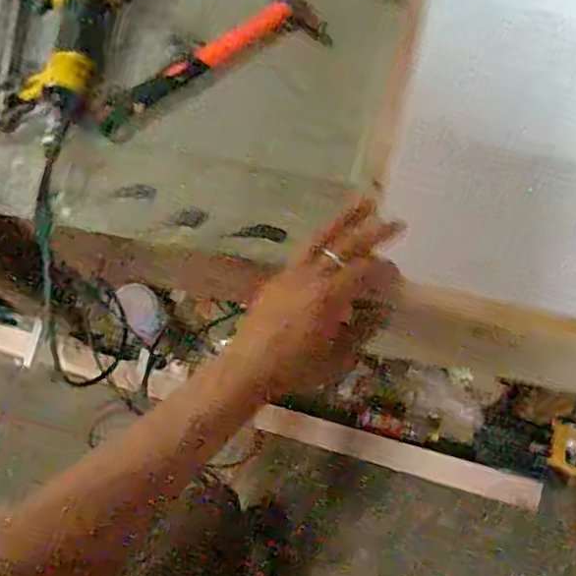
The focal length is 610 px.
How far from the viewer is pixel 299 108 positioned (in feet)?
2.507

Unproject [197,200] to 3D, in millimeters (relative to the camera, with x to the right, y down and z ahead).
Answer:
(-93, -86, 682)

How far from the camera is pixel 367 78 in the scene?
2.454ft

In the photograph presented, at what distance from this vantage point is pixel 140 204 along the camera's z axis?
69.5 cm

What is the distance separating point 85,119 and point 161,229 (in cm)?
14.2

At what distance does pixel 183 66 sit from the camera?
737 millimetres

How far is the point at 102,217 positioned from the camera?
70.4cm

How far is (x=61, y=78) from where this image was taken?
2.342ft

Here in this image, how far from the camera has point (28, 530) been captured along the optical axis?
1.256ft

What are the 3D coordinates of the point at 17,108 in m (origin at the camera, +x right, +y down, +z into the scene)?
(-0.288, -0.185, 0.728)

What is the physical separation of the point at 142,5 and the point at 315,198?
0.314m

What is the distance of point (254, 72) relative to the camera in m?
0.757

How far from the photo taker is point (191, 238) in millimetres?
687

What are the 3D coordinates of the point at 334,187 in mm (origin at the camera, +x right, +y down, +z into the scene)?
(52, -98, 647)
